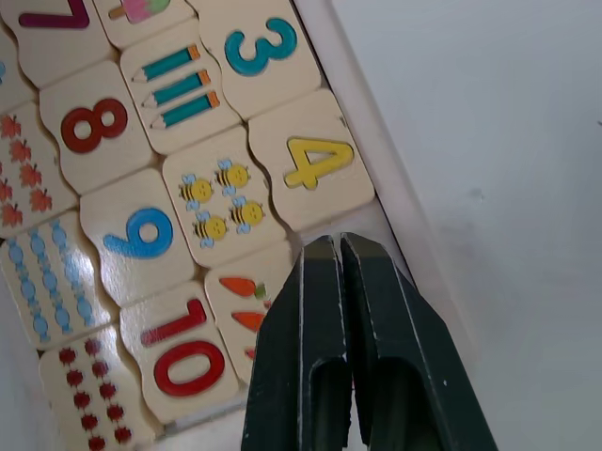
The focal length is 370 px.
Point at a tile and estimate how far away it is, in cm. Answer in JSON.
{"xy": [302, 141], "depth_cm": 10.9}
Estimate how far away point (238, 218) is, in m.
0.110
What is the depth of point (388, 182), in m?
0.108
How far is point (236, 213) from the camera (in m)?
0.110
